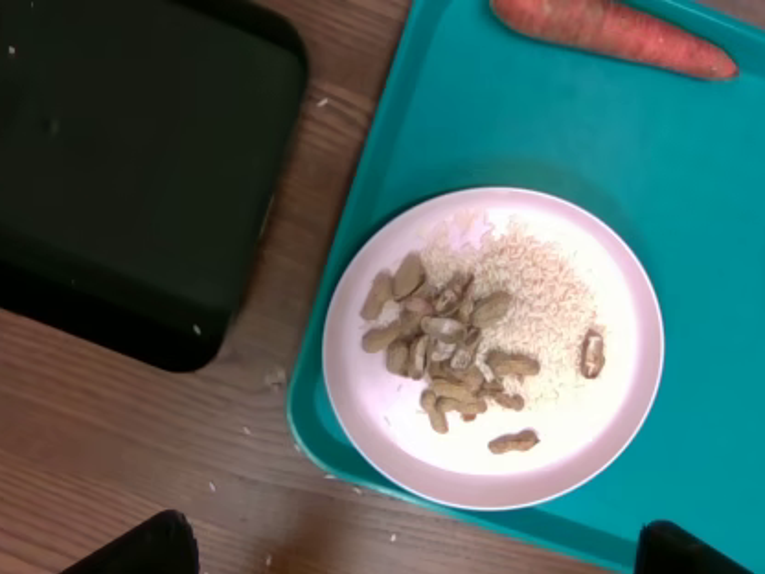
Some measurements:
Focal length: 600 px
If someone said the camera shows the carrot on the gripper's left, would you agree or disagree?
Disagree.
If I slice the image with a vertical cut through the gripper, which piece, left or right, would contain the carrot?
Right.
